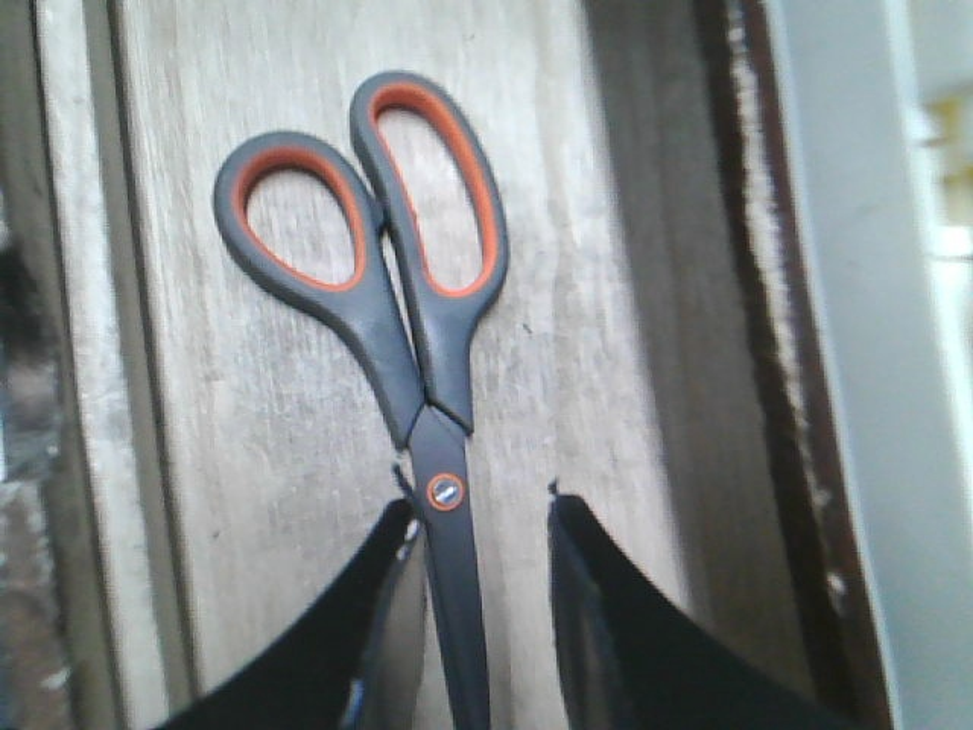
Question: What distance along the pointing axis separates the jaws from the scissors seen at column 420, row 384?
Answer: Roughly 97 millimetres ahead of the tips.

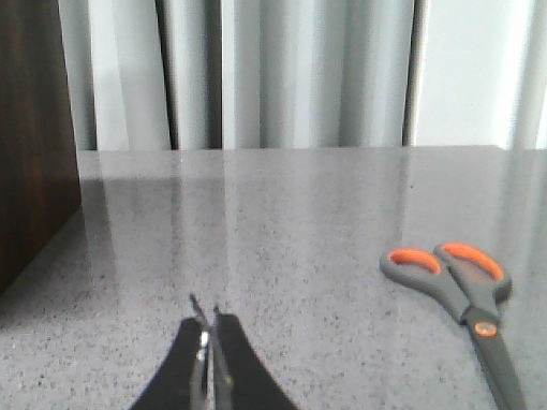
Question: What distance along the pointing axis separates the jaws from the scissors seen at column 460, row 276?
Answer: Roughly 210 millimetres ahead of the tips.

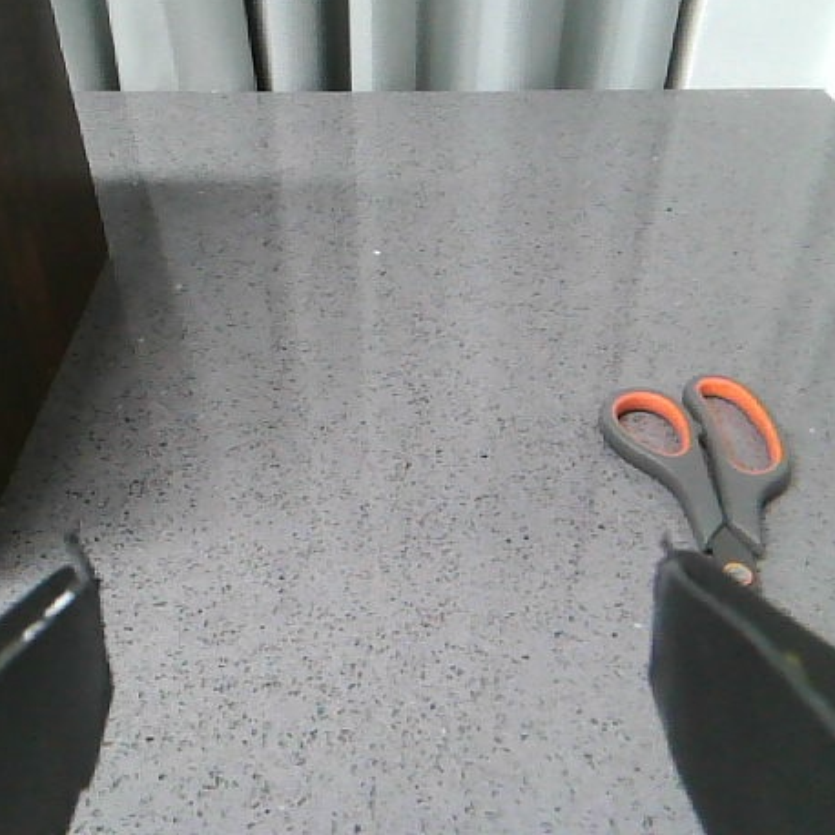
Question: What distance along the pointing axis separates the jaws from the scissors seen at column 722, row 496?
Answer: Roughly 229 millimetres ahead of the tips.

